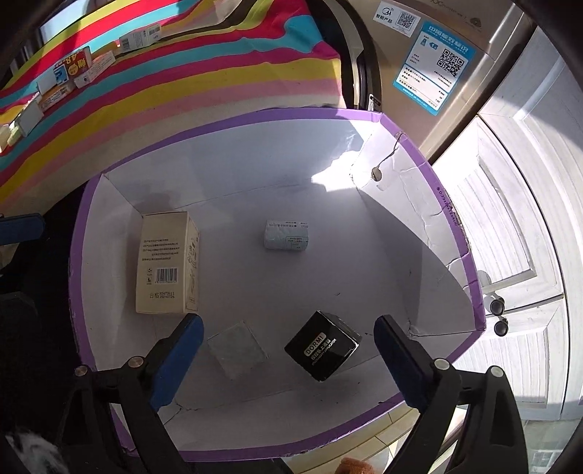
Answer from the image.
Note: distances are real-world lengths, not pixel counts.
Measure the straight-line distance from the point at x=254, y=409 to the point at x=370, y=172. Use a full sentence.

Measured in 3D, the distance from the point at x=254, y=409 to the point at x=370, y=172 is 29.1 centimeters.

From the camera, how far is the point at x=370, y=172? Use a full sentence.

The point at x=370, y=172 has a depth from the camera of 25.5 centimeters.

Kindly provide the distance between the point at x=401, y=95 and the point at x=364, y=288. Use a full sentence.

The distance from the point at x=401, y=95 to the point at x=364, y=288 is 24.3 centimeters.

